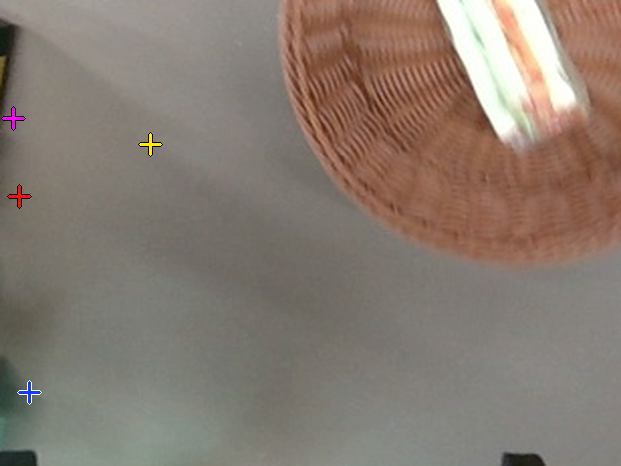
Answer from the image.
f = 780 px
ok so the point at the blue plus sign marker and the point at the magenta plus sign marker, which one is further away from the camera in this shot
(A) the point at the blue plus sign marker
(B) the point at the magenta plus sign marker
A
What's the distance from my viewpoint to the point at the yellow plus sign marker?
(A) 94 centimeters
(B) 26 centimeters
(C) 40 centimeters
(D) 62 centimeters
D
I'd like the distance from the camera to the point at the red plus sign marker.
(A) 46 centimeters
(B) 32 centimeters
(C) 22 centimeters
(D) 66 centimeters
D
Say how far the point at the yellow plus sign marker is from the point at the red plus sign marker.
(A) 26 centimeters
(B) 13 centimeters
B
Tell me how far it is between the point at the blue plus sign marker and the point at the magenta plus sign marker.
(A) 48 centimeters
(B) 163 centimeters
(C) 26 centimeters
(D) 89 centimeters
C
